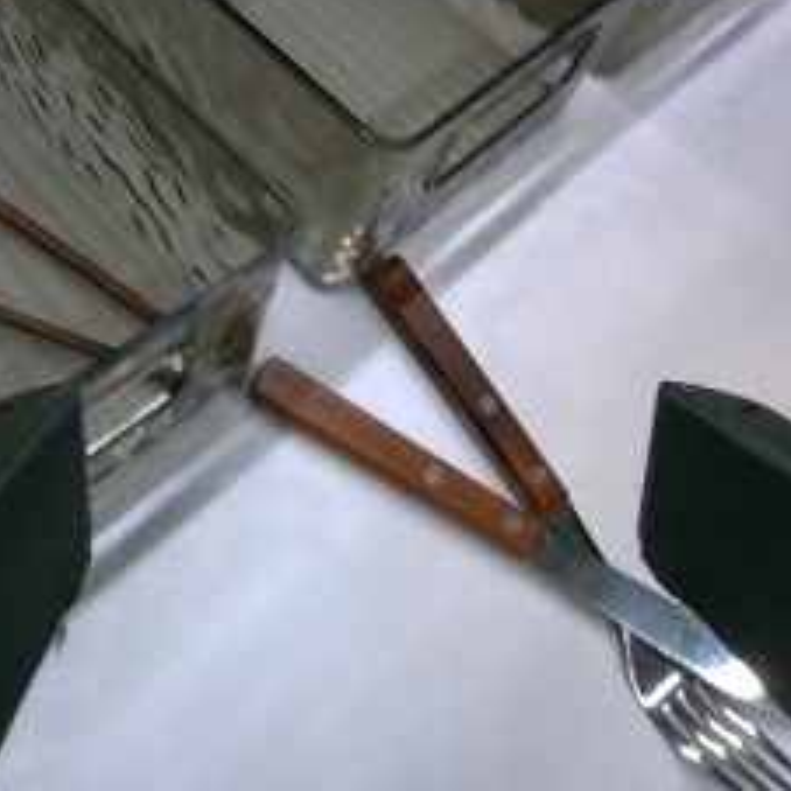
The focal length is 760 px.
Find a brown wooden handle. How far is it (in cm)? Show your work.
Location: (295, 397)
Edges: (256, 374), (535, 542)
Span in pixels = √((535 − 256)² + (542 − 374)²) = 326 px
True span ≈ 9.7 cm
Depth = focal length × true span ÷ span in pixels = 760 × 9.7 ÷ 326 = 22.6 cm
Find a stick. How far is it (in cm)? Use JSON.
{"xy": [54, 243], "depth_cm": 24.3}
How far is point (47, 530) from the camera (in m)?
0.086
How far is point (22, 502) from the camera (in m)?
0.078
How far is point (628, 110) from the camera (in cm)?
32.6
